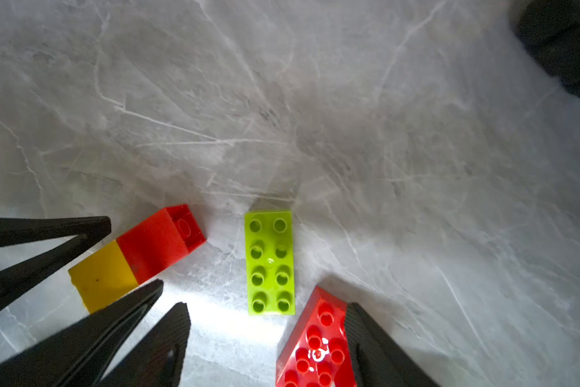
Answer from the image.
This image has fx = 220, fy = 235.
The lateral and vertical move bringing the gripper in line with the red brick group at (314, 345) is 3 centimeters to the right and 6 centimeters down.
